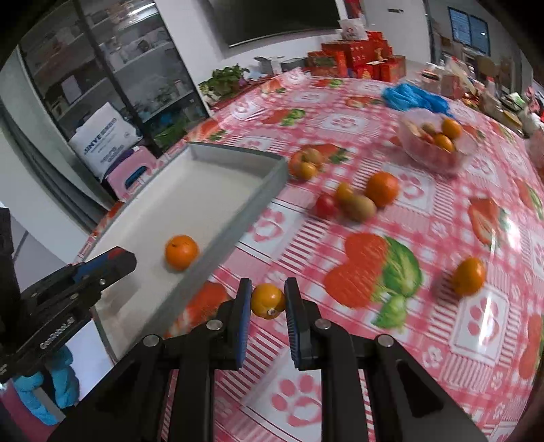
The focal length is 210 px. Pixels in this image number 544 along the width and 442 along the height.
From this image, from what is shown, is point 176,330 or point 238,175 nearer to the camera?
point 176,330

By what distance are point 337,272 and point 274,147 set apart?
0.230m

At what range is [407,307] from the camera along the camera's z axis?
13.7 centimetres

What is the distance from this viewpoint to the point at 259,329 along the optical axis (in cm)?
16.5

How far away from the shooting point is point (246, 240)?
0.225 metres

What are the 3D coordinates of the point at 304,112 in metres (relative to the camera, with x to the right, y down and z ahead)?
(0.077, -0.249, 0.377)

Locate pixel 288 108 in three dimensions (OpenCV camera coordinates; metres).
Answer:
(0.048, -0.277, 0.409)

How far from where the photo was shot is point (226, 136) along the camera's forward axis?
390 millimetres

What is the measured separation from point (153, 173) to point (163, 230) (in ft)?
0.457

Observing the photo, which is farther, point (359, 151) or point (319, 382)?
point (359, 151)

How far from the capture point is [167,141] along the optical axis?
130.1cm

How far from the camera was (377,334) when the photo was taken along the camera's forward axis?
0.134m

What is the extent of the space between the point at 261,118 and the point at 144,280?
384 millimetres

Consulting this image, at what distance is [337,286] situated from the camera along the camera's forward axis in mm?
168

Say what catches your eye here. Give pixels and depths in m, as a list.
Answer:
- small orange (268,301): 0.102 m

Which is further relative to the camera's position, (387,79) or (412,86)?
(387,79)

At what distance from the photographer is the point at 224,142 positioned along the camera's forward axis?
0.379m

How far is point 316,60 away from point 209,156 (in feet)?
6.509
